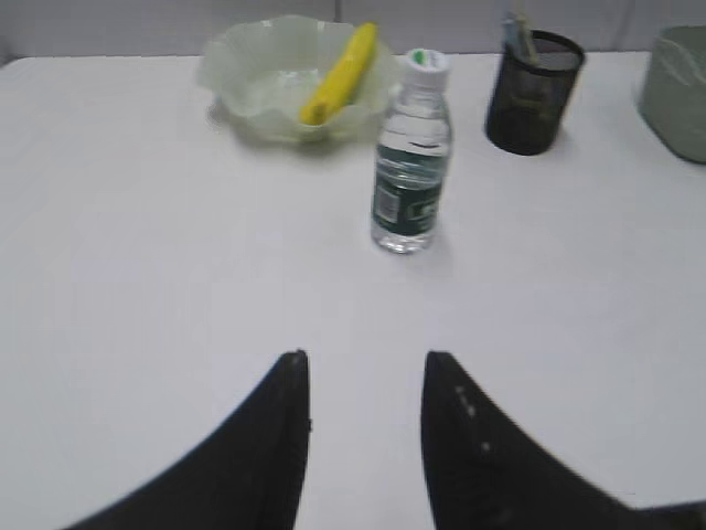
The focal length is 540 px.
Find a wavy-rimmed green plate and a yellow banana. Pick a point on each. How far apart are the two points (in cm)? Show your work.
Wavy-rimmed green plate: at (248, 67), depth ≈ 63.1 cm
Yellow banana: at (341, 74), depth ≈ 58.2 cm
Offset in the image plane ≈ 11.1 cm
Depth offset = 63.1 - 58.2 = 4.9 cm
Total distance = sqrt(offset in the image plane^2 + depth offset^2) = sqrt(11.1^2 + 4.9^2) = 12.1 cm
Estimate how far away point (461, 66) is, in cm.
70.7
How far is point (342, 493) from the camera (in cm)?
33.7
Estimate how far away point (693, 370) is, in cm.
41.5
